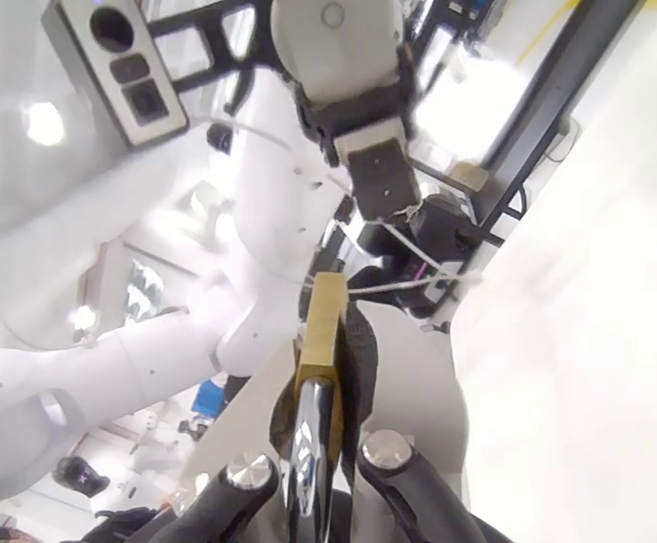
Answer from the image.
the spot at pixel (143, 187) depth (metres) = 5.27
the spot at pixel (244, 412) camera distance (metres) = 0.10
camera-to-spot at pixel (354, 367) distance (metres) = 0.11
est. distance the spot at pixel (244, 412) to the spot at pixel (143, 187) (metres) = 5.61
